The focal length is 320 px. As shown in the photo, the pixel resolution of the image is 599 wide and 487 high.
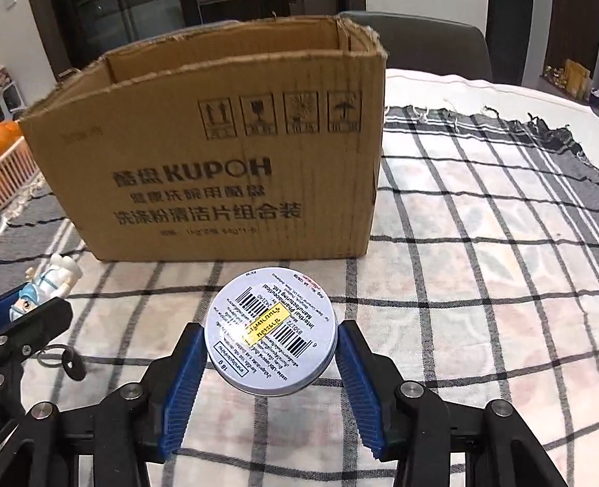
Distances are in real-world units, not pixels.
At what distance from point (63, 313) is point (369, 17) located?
70.7cm

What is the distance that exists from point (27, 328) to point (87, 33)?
179.5cm

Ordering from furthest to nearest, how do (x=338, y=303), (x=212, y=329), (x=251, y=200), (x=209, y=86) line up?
(x=338, y=303), (x=251, y=200), (x=209, y=86), (x=212, y=329)

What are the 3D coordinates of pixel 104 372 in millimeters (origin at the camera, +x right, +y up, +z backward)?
(-137, -93, -183)

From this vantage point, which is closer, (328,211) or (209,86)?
(209,86)

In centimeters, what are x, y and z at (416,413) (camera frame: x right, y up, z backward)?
(3.0, -4.2, -6.7)

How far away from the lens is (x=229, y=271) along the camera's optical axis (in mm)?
240

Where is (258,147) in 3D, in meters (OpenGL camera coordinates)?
(-0.022, 0.052, -0.165)

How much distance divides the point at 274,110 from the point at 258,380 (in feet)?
0.403

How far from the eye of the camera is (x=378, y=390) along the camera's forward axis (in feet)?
0.257

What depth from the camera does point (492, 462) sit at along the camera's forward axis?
51mm

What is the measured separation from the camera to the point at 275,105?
0.483 ft

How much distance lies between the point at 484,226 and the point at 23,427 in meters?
0.324

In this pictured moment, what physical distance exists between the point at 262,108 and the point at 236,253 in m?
0.118

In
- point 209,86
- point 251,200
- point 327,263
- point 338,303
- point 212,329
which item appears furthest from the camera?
point 327,263

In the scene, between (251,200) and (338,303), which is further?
(338,303)

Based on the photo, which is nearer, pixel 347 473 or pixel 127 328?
pixel 347 473

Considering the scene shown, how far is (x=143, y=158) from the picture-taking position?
0.168 metres

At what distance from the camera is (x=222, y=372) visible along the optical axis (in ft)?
0.331

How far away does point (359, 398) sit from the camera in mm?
87

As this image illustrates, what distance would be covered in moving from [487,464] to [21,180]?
591 millimetres

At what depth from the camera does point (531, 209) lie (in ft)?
0.887

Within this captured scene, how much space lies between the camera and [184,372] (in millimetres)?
84
